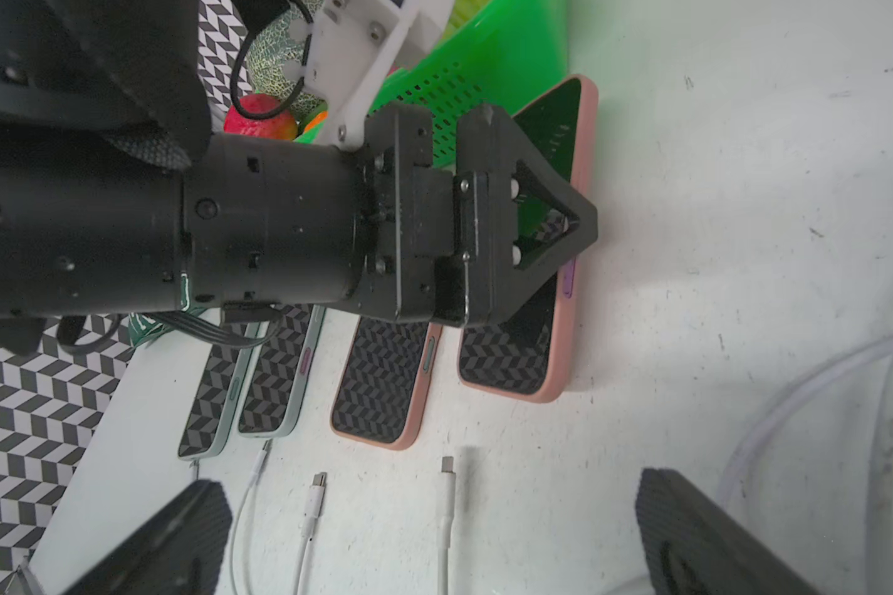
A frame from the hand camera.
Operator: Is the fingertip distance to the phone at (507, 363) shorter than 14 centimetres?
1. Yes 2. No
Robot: 1
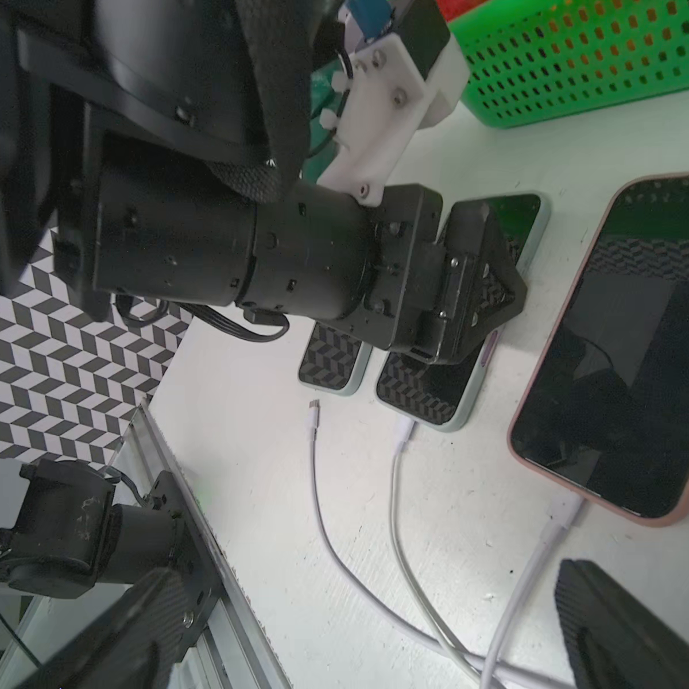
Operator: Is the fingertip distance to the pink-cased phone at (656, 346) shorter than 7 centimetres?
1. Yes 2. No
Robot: 2
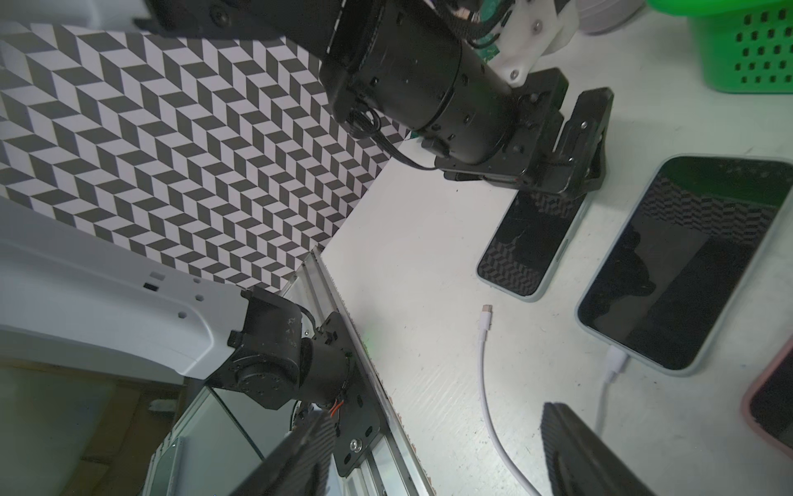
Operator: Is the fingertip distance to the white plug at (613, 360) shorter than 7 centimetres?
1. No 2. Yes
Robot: 1
